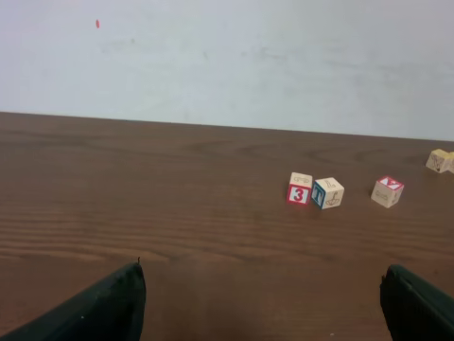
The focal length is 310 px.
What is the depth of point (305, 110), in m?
0.605
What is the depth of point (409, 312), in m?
0.078
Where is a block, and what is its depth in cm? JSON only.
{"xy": [387, 192], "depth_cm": 42.5}
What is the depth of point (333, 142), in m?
0.602
